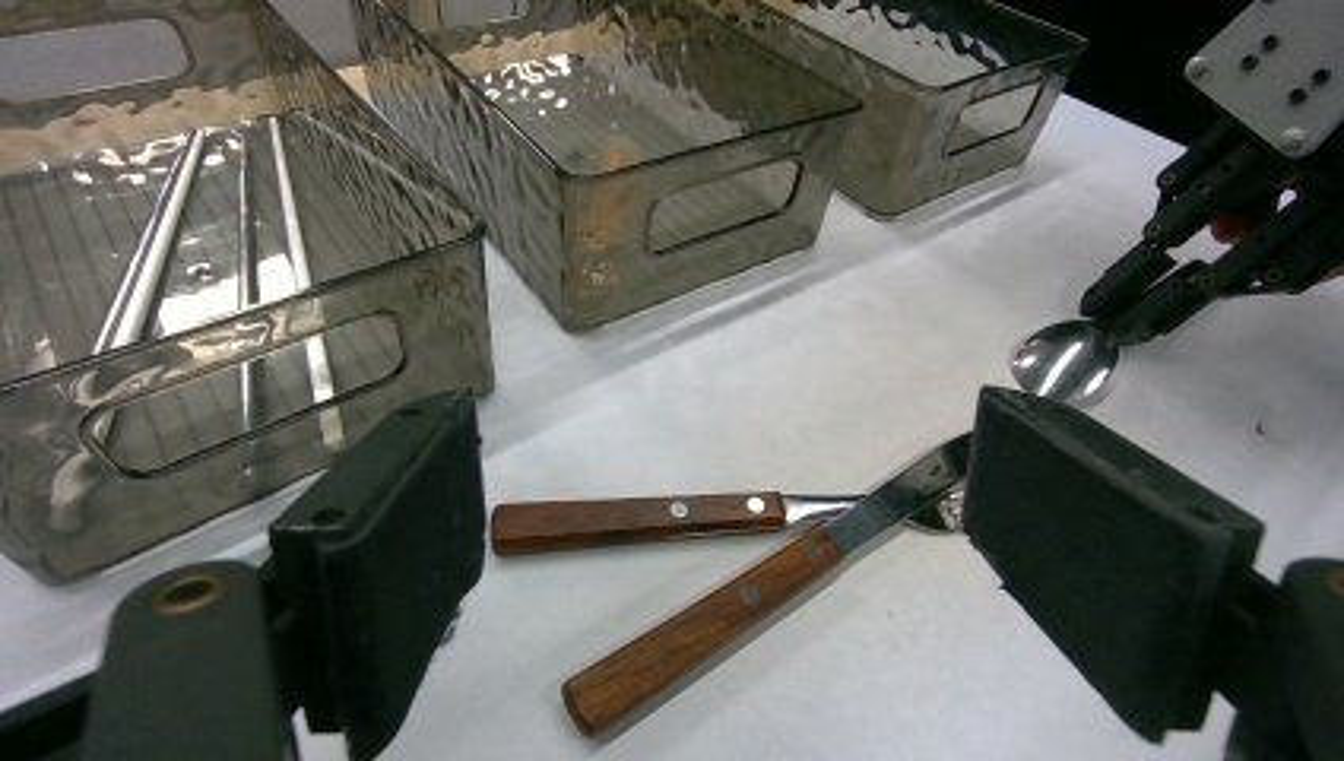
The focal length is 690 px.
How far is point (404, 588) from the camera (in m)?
0.074
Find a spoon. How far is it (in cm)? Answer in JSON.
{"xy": [1063, 359], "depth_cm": 30.7}
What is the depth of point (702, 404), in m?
0.277
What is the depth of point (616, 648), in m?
0.206
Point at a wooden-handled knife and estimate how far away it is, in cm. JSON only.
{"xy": [635, 518], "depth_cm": 22.7}
